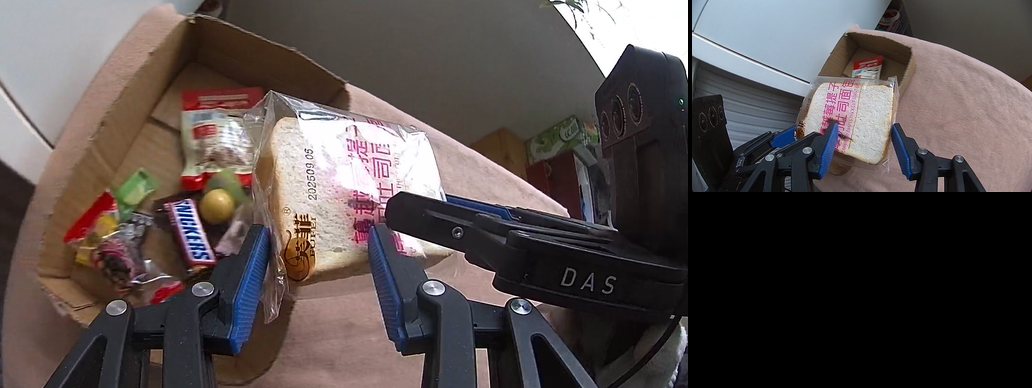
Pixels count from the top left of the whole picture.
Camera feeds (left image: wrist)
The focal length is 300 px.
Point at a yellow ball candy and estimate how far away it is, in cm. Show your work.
Position in the image: (217, 205)
Edge pixels: (211, 190), (223, 224)
Span in the image = sqrt((223 - 211)^2 + (224 - 190)^2) = 36 px
Physical span ≈ 2.6 cm
Depth = focal length * physical span / span in the image = 300 * 2.6 / 36 = 21.7 cm
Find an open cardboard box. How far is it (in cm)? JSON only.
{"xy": [259, 49], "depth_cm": 24.9}
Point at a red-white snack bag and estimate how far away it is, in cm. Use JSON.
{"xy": [217, 132], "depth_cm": 23.8}
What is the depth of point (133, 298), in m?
0.170
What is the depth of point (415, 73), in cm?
81.4
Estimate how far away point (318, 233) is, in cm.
10.9
